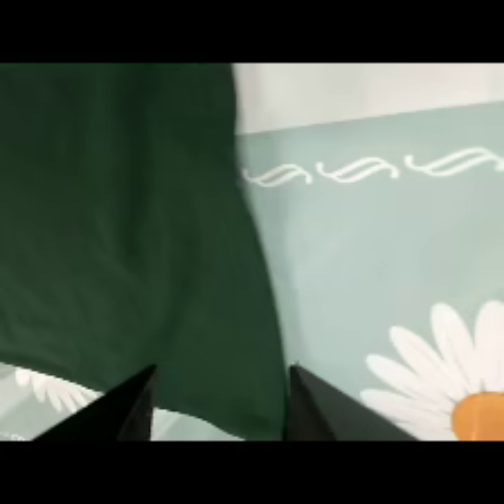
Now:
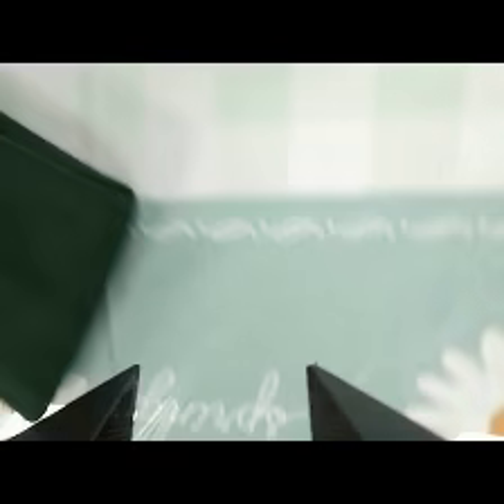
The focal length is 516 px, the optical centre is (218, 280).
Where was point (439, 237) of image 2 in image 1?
[349, 185]
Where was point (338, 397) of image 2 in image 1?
on the gripper
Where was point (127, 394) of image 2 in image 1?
on the gripper
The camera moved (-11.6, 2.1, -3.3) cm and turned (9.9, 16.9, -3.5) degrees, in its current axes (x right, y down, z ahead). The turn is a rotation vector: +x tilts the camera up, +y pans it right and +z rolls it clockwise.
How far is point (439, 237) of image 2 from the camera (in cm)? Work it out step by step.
In image 1: (349, 185)
Lens distortion: small
With the camera's turn undone = (349, 185) rotated by (-9.9, -16.9, 3.5) degrees = (196, 280)
Parallax in x = 196 − 439 = -243 px
Pixels from centre = 196 − 218 = -22 px
Depth = (focal length × move right − pixels from centre × move ahead) / parallax = (516 × (-11.6) − (-22) × (-3.3)) / (-243) = (-5985.6 − 72.6) / (-243) = -6058.2 / (-243) = 24.9 cm
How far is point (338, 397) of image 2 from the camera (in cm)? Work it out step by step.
In image 1: it moves with the camera, so can't triangulate
Depth ≈ 16.4 cm
